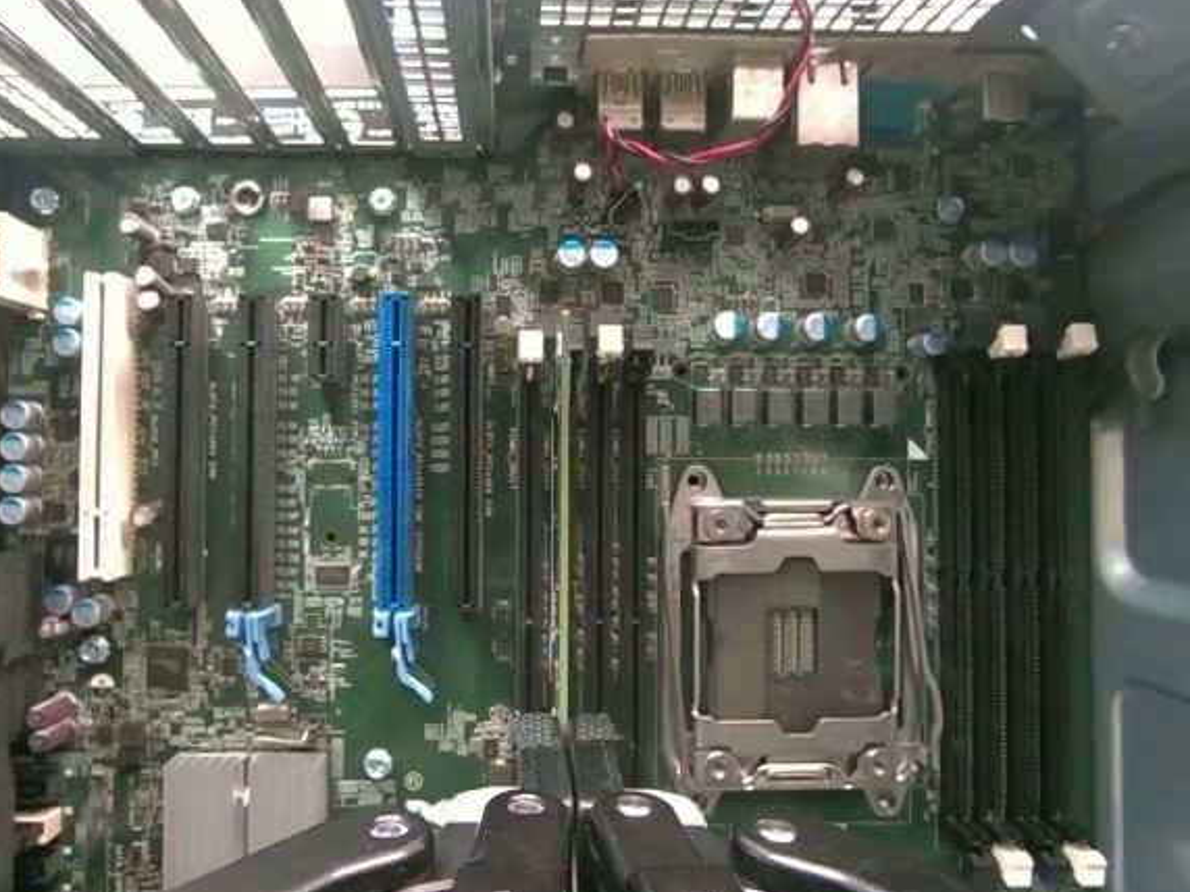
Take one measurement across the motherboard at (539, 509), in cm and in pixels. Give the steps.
Actual span ≈ 31.8 cm
Edge pixels: (1, 509), (1082, 509)
Span in the image = 1082 - 1 = 1081 px
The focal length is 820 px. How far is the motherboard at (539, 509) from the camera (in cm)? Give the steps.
Depth = focal length · actual span / span in the image = 820 · 31.8 / 1081 = 24.1 cm
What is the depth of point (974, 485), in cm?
24.4
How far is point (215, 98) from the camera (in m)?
0.210
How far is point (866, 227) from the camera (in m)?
0.248
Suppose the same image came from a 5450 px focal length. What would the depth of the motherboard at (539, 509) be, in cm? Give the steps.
Depth = focal length · actual span / span in the image = 5450 · 31.8 / 1081 = 160.3 cm
